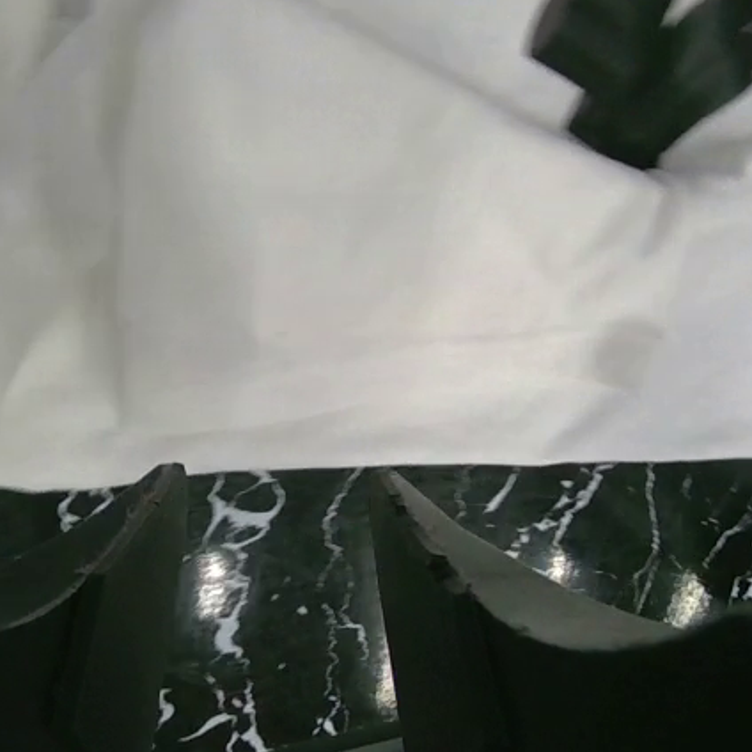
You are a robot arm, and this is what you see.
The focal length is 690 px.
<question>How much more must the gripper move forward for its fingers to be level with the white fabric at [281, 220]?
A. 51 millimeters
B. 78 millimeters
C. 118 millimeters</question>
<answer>B.</answer>
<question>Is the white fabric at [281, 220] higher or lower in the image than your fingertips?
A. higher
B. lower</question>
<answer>A.</answer>
